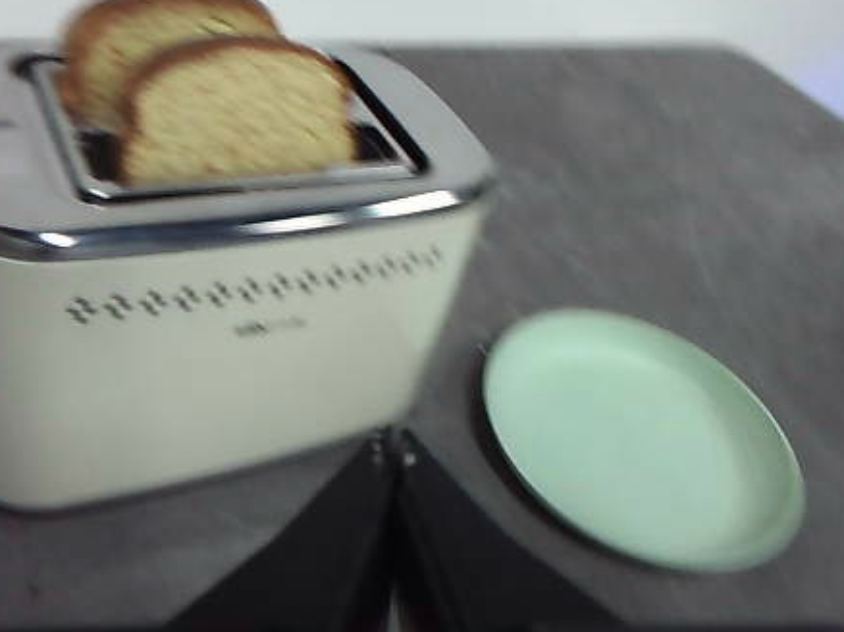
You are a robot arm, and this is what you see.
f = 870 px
Which vertical adjustment, up or down in the camera picture, aims the jaws straight at the bread at x=122, y=29? up
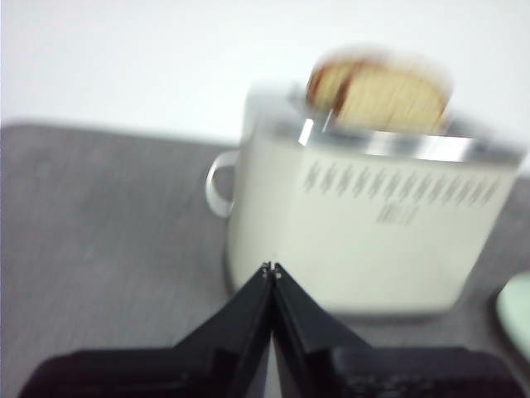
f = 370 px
Which vertical adjustment, up or down in the camera picture, aims the jaws straight at the bread at x=379, y=93? up
